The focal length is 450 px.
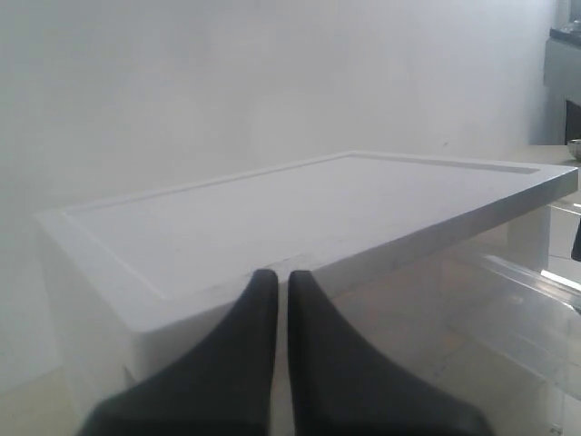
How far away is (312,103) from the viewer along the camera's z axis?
78.4 cm

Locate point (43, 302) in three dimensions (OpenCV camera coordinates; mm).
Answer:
(-286, 121, 527)

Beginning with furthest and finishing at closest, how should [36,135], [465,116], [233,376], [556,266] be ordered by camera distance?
1. [465,116]
2. [556,266]
3. [36,135]
4. [233,376]

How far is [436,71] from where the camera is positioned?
1.09 metres

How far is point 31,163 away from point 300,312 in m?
0.49

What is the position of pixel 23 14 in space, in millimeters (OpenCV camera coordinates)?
(-273, -188, 464)

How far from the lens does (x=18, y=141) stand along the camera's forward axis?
47.9cm

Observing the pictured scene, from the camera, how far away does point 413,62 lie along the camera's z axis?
1005mm

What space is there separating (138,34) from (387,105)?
1.843ft

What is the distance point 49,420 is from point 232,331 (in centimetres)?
52.1

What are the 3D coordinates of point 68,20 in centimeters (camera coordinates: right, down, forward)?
(-24.1, -19.4, 49.4)

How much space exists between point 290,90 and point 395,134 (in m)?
0.34

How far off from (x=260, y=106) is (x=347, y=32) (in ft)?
0.83

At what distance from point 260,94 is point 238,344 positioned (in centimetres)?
65.0

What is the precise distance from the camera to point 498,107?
55.06 inches

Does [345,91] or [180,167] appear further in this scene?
[345,91]

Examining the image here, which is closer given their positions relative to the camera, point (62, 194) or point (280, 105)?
point (62, 194)

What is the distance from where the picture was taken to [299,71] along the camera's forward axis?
2.463 ft

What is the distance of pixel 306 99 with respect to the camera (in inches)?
30.41

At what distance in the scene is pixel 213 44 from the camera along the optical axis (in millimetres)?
626

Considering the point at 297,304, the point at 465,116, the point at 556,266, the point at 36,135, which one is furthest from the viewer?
the point at 465,116

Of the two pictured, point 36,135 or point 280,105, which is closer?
point 36,135

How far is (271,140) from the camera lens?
0.73 m
